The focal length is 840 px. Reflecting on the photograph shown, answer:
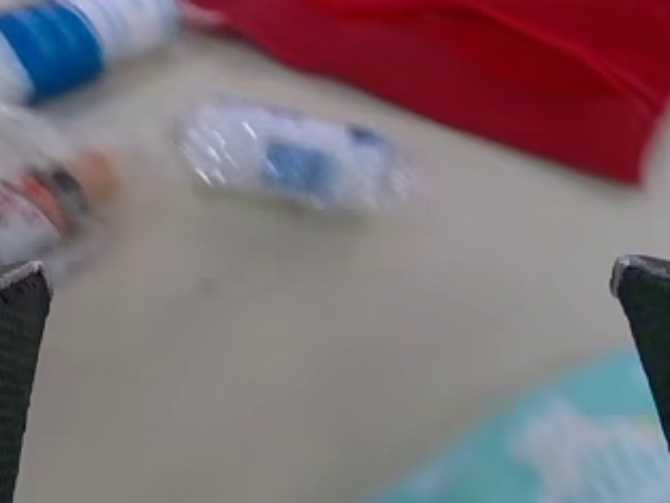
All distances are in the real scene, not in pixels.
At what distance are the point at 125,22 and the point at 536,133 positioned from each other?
0.163 m

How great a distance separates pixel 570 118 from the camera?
0.332 meters

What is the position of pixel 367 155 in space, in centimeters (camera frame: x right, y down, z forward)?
(0.9, -3.0, 26.7)

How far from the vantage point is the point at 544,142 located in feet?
1.060

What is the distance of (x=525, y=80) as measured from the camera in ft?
1.129

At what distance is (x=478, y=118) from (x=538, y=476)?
0.549ft

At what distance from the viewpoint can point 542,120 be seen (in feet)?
1.086

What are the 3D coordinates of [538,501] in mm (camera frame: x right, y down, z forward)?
(45, 56, 191)

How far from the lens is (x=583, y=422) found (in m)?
0.209

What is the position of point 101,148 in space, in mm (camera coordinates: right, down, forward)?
(-86, -38, 299)

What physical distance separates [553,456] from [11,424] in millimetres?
146

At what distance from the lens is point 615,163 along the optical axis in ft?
1.037

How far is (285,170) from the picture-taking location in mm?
266

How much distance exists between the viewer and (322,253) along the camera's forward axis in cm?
27.1

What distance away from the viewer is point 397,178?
0.274m

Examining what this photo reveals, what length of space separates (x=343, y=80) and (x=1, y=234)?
0.161 m

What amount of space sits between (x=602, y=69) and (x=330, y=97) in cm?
10.7
